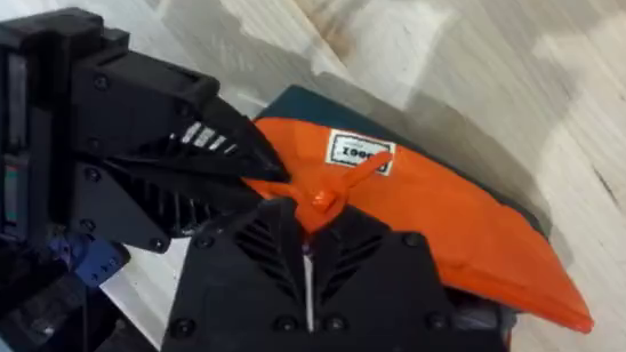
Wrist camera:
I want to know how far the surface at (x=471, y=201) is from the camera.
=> 23.4 centimetres
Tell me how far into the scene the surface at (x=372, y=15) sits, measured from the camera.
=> 27.9 centimetres
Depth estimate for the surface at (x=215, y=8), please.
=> 30.5 centimetres
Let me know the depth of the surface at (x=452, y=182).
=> 23.4 centimetres
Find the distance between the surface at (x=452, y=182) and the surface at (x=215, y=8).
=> 20.8 centimetres
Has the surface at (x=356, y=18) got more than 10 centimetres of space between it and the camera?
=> yes
